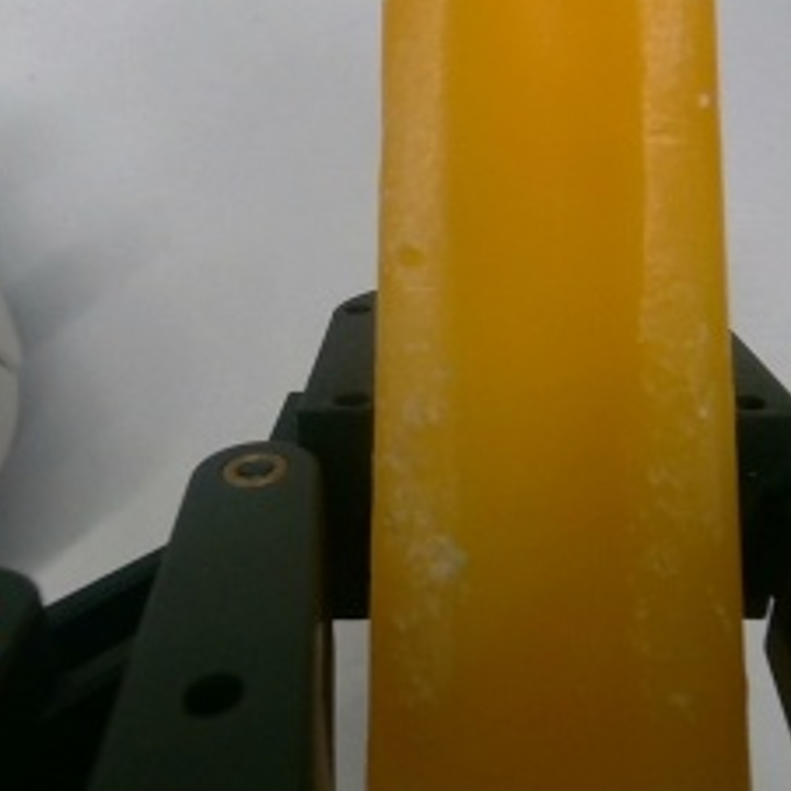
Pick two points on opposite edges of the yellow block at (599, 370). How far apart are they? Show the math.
Real span ~ 3.4 cm
Edge pixels: (379, 370), (729, 370)
Span in pixels = 729 - 379 = 350 px
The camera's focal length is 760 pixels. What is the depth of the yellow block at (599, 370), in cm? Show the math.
Distance from the camera = focal length * real span / span in pixels = 760 * 3.4 / 350 = 7.4 cm
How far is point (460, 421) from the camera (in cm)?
7.3
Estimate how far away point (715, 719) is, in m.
0.068
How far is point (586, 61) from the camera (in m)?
0.077
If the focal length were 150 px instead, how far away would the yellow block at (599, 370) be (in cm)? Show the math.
Distance from the camera = focal length * real span / span in pixels = 150 * 3.4 / 350 = 1.5 cm
